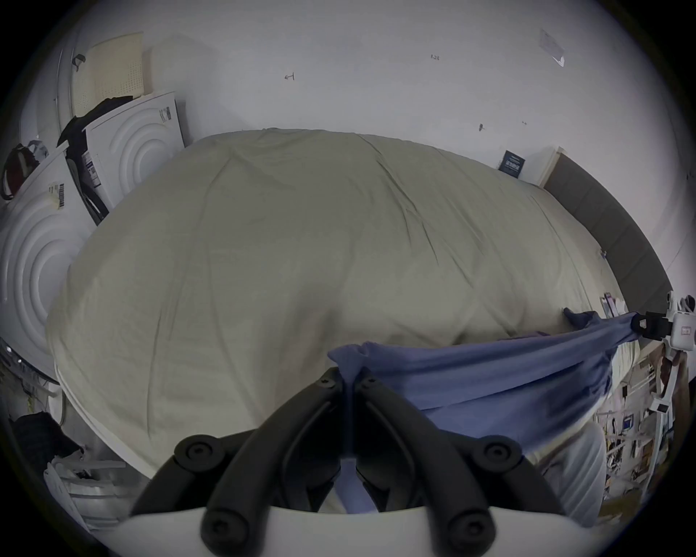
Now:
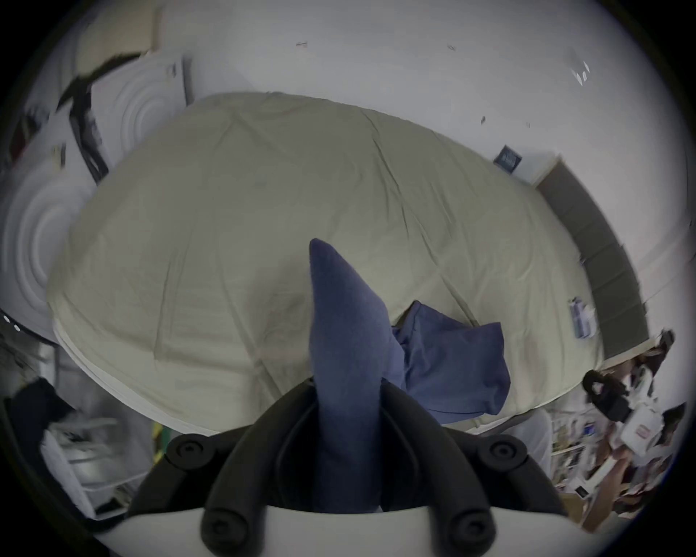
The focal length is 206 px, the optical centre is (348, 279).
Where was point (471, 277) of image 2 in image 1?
[512, 295]
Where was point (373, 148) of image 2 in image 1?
[380, 170]
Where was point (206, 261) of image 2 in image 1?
[201, 309]
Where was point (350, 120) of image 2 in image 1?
[350, 146]
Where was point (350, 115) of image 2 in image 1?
[349, 141]
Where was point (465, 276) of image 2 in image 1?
[506, 296]
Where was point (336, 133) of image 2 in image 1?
[338, 159]
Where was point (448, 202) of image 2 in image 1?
[469, 217]
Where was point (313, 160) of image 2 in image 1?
[318, 187]
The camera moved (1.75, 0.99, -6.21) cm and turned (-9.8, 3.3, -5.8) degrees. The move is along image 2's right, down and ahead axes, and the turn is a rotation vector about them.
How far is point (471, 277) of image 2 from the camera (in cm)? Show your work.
In image 1: (512, 295)
Lens distortion: too large to triangulate
Depth by eye ≈ 35.4 cm
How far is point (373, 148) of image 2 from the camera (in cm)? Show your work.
In image 1: (380, 170)
Lens distortion: too large to triangulate
Depth by eye ≈ 50.3 cm
